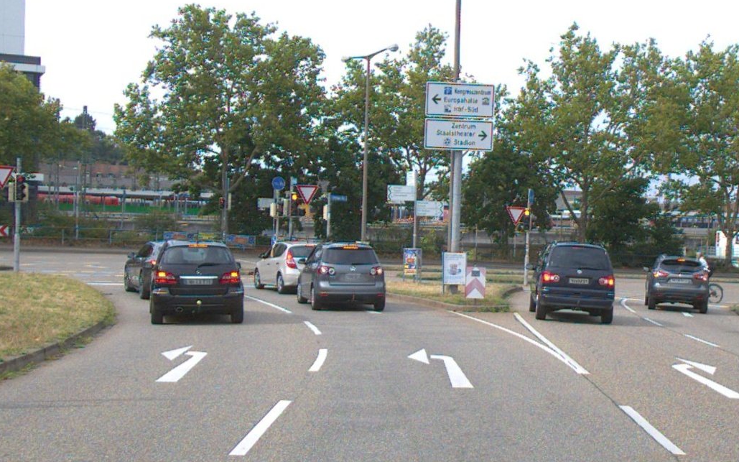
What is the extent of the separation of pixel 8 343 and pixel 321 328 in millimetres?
7083

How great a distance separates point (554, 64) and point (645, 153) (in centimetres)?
1028

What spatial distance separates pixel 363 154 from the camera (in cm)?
6876

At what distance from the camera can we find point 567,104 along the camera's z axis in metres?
71.3

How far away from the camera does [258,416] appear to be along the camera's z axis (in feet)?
34.2

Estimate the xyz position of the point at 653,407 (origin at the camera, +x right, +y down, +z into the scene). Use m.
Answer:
(2.88, 1.70, 11.57)

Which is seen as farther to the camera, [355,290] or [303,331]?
[355,290]

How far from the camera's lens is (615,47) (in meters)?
74.1

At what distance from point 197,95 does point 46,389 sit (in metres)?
53.1

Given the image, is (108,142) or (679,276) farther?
(108,142)

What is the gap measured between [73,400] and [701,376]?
7.82m

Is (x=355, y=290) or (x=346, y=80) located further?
(x=346, y=80)

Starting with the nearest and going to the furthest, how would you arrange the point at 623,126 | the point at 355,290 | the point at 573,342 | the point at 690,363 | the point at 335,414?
the point at 335,414
the point at 690,363
the point at 573,342
the point at 355,290
the point at 623,126

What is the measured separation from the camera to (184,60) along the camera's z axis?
62898mm

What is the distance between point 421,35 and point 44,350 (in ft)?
185

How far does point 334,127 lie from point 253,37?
25.6 feet

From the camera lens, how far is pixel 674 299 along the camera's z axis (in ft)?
113

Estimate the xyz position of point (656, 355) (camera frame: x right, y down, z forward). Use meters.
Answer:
(4.39, 1.81, 17.50)

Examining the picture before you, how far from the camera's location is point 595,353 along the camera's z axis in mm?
17186

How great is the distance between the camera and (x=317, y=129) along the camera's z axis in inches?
2648

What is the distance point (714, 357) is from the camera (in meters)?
17.7

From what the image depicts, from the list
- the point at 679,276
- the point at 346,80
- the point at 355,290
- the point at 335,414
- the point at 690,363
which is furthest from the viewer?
the point at 346,80

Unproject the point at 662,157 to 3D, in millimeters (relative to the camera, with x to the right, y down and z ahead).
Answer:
(18386, -4415, 71800)
